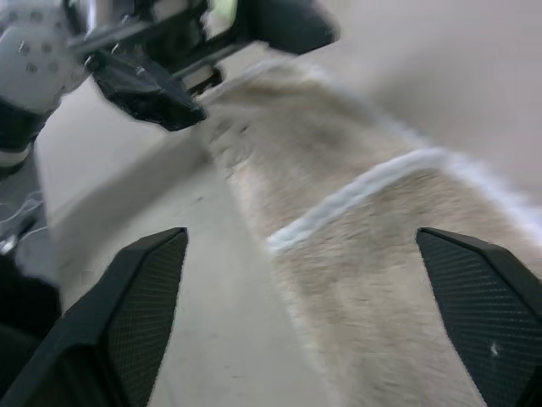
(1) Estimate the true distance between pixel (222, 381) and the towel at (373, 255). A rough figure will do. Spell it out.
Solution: Ninety-six millimetres.
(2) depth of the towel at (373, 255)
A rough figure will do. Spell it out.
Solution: One hundred fifty-six millimetres.
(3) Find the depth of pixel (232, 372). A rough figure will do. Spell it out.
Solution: One hundred sixty-six millimetres.
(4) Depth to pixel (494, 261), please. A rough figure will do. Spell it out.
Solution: Seventy-one millimetres.
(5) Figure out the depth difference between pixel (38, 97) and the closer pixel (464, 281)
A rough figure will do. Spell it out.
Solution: One hundred forty-three millimetres.
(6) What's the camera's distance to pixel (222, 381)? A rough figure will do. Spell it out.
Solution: One hundred sixty-five millimetres.
